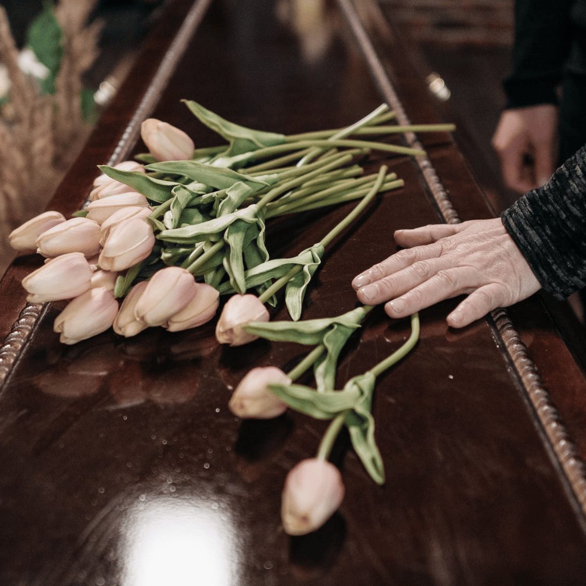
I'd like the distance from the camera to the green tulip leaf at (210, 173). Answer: 111.4 cm
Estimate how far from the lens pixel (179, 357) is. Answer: 100.8 cm
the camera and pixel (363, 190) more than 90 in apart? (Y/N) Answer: N
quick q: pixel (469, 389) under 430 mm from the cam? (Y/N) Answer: N
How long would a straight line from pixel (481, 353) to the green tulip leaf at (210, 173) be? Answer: 33.7 cm
